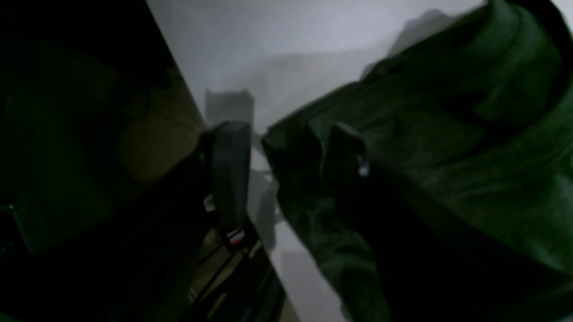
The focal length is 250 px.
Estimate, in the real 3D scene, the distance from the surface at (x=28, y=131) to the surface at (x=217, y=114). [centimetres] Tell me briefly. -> That's roughly 158.8 cm.
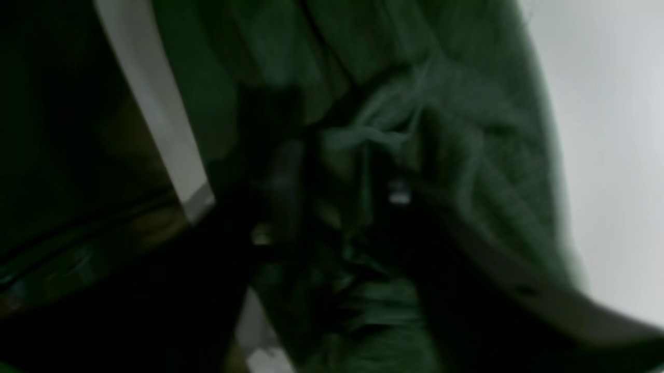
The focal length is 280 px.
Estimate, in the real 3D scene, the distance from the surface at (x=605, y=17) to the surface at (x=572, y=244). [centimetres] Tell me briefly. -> That's roughly 12.6 cm.
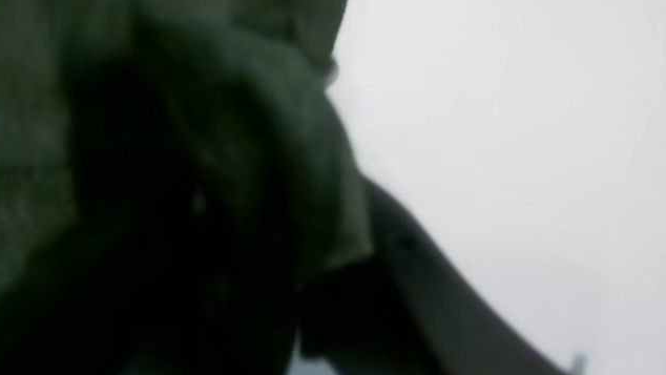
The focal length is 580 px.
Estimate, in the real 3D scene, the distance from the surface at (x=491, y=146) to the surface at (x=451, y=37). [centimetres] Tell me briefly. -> That's roughly 2.6 cm.
